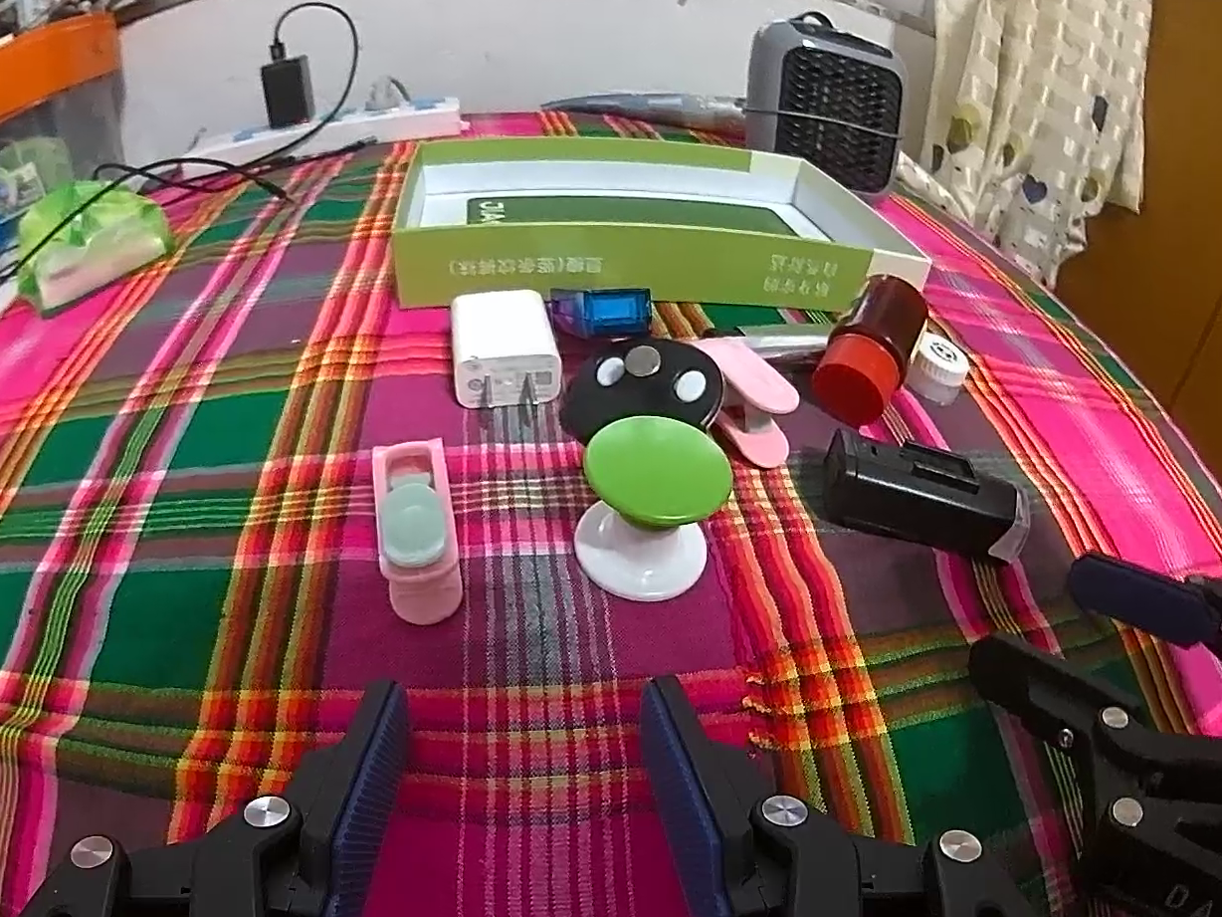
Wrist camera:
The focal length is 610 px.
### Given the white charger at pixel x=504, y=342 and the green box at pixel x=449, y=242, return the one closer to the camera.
It looks like the white charger is nearer.

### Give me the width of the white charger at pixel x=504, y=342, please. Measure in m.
Probably around 0.031 meters.

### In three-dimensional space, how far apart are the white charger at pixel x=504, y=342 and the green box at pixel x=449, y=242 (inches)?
2.4 inches or so.

